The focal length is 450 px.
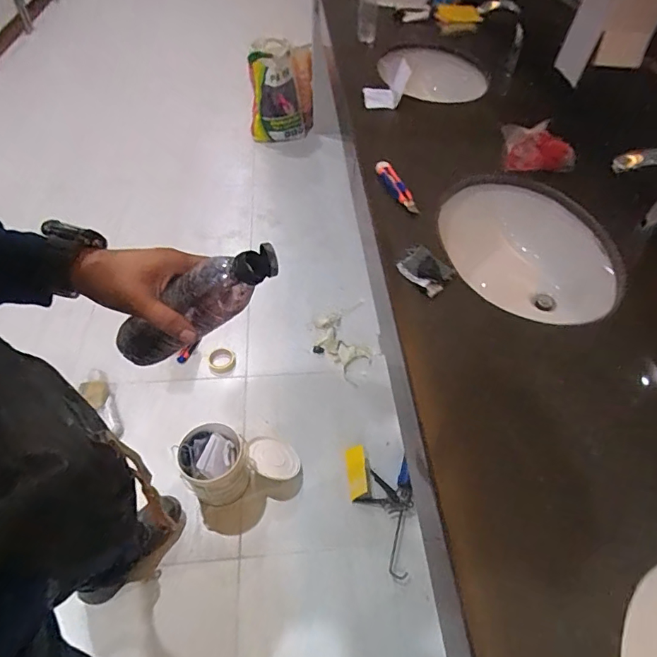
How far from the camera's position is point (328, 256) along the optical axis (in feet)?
7.008

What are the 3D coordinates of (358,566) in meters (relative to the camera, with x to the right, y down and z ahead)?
(0.085, 0.675, 1.243)

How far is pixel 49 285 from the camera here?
44.3cm

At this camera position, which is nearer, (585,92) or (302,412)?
(585,92)

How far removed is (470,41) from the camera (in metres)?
1.436

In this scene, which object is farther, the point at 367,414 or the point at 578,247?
the point at 367,414

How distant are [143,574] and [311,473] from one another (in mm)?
536

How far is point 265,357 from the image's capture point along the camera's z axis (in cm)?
171.9

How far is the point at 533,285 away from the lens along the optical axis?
1061mm

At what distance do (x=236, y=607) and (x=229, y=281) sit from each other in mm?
1121

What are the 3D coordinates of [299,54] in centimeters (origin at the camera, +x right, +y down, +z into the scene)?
(-15.3, -148.5, 250.9)

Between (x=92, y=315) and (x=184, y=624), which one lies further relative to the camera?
(x=92, y=315)

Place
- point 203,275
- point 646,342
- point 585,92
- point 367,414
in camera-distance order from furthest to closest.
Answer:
1. point 367,414
2. point 585,92
3. point 646,342
4. point 203,275

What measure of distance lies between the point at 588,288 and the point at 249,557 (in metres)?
1.134

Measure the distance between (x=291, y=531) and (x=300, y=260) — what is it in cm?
124.3

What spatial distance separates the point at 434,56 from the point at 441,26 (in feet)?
0.308

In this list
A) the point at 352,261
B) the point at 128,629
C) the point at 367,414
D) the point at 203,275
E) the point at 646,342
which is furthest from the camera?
the point at 352,261

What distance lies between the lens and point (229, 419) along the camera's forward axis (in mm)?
1549

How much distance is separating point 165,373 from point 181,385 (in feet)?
0.253

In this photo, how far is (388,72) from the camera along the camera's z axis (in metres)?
1.249

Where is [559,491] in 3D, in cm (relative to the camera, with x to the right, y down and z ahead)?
(44.7, 31.5, 84.1)

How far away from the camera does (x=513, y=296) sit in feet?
3.578

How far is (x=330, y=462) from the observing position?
1439 millimetres
